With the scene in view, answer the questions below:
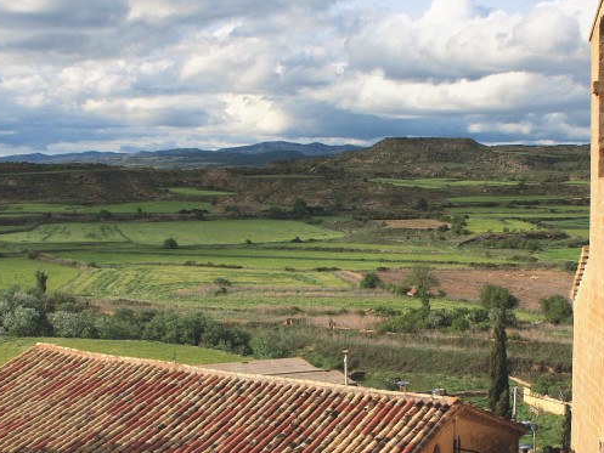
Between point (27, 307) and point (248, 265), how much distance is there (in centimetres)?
2233

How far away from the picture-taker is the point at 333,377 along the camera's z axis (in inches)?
1044

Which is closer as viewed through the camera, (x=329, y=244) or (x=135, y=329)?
(x=135, y=329)

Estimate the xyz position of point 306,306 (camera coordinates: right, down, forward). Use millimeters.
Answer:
(341, 5089, 55969)

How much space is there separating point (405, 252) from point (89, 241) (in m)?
26.4

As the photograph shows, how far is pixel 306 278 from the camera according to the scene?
63653 mm

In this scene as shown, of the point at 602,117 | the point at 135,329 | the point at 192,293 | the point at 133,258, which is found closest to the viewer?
the point at 602,117

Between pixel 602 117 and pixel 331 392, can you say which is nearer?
pixel 602 117

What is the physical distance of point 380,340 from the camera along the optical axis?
49.0 metres

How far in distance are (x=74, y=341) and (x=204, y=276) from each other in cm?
2498

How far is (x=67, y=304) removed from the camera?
2114 inches

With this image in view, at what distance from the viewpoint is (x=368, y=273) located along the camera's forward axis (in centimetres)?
6312

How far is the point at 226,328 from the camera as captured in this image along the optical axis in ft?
160

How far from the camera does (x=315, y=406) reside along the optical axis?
14907mm

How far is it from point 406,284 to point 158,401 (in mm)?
45804

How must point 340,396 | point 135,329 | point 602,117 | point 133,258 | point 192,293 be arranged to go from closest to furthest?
point 602,117
point 340,396
point 135,329
point 192,293
point 133,258

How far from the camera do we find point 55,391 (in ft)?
59.4

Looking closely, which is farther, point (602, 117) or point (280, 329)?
point (280, 329)

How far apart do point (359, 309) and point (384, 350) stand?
8599mm

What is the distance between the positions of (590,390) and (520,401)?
26.2 meters

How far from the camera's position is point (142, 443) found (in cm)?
1497

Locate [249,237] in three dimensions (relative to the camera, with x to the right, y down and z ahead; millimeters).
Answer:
(-4621, 1041, 80783)

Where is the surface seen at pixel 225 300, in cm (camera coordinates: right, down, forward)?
(-490, 485, 5803)
